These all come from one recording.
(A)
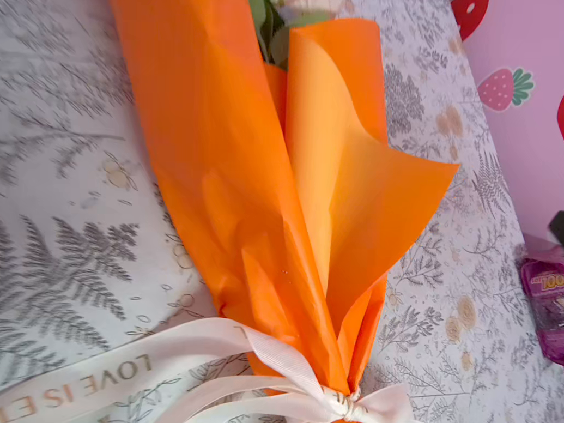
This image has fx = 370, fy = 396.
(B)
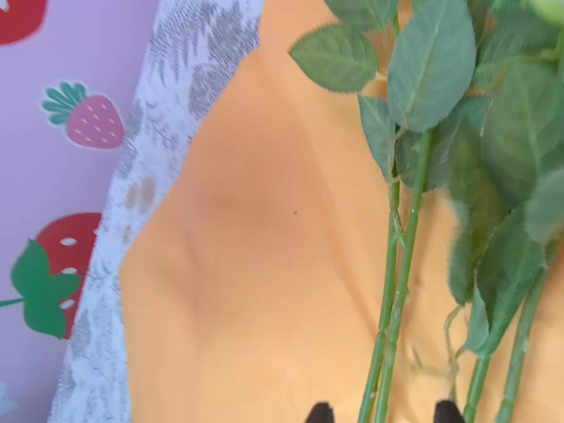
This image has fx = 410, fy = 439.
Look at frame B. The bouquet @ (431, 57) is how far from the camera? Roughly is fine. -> about 7 inches
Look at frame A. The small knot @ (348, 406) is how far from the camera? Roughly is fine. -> about 8 inches
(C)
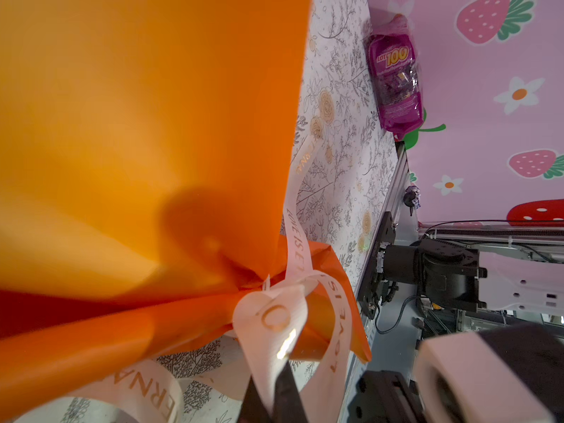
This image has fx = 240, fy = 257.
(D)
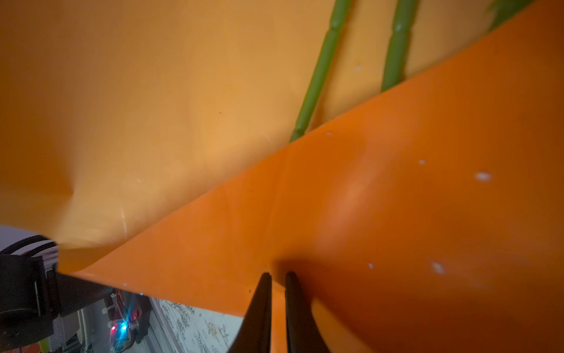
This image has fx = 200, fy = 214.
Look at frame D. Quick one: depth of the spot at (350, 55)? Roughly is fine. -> about 3 inches
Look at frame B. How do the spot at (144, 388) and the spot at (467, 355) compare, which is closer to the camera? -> the spot at (467, 355)
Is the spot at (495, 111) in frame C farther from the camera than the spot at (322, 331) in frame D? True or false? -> true
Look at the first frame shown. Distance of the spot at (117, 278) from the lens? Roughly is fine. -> about 9 inches
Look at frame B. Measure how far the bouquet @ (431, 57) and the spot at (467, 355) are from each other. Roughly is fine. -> about 5 inches
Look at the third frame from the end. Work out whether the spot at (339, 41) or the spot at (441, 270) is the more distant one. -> the spot at (339, 41)
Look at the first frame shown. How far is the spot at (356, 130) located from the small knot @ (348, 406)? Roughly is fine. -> about 7 inches
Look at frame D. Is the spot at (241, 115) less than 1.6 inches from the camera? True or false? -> false
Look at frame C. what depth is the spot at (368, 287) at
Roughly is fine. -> about 16 inches
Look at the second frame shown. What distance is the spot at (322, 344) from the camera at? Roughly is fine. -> about 9 inches
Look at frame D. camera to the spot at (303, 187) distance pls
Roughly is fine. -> about 3 inches
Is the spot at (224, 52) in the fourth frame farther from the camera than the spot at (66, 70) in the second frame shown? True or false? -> false
